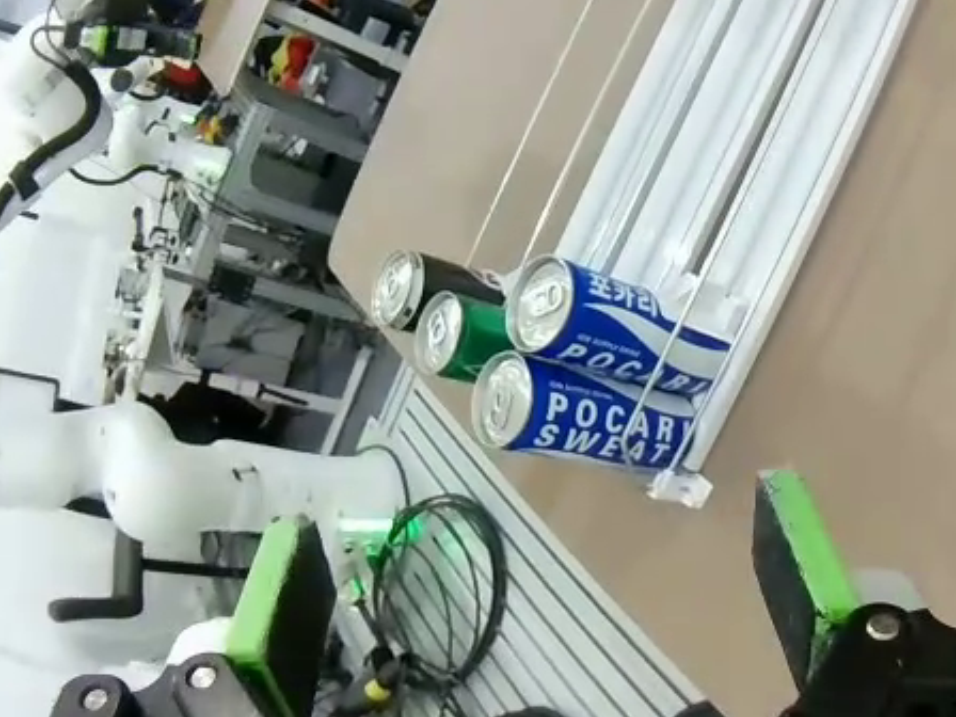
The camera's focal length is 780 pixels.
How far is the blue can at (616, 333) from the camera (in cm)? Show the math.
Physical span ≈ 5.2 cm
Edge pixels: (602, 376), (632, 285)
Span in the image = √((632 - 602)² + (376 - 285)²) = 96 px
Distance = focal length × physical span / span in the image = 780 × 5.2 / 96 = 42.2 cm
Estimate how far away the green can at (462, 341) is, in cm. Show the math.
Physical span ≈ 4.9 cm
Edge pixels: (454, 378), (473, 299)
Span in the image = √((473 - 454)² + (378 - 299)²) = 81 px
Distance = focal length × physical span / span in the image = 780 × 4.9 / 81 = 47.2 cm
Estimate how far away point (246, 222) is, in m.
2.471
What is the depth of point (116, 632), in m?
2.486
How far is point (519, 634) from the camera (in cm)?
76.6
